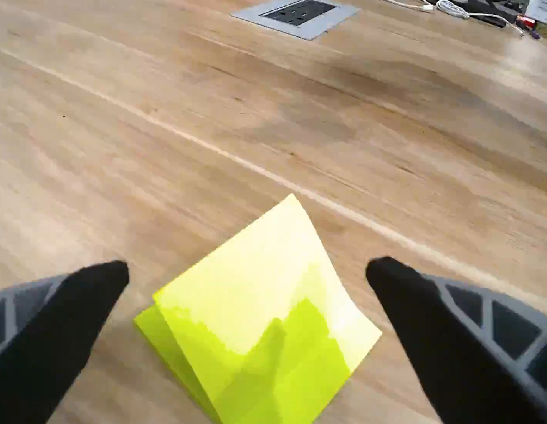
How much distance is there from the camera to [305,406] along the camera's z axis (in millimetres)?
142

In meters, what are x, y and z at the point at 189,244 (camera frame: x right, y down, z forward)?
(-0.042, 0.017, 0.191)

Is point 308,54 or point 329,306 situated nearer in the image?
point 329,306

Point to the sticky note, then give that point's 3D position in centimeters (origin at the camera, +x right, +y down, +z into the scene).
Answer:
(288, 269), at (0.7, 2.3, 15.1)

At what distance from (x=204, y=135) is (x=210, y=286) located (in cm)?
15.6

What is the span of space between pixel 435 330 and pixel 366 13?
2.134ft

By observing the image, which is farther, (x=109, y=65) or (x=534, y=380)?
(x=109, y=65)

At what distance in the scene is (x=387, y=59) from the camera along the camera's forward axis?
0.447 metres

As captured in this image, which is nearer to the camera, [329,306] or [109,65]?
[329,306]

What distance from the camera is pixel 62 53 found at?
0.316 metres

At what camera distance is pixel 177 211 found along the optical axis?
8.10 inches

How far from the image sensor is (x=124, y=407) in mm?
133

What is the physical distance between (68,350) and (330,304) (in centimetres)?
10.9

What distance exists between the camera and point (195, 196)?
0.216 meters

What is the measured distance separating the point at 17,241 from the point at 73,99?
0.140 meters

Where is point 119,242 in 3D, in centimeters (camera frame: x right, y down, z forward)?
(-7.7, 1.7, 18.3)

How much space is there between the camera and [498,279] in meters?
0.212

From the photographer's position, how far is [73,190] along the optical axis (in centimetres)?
20.0
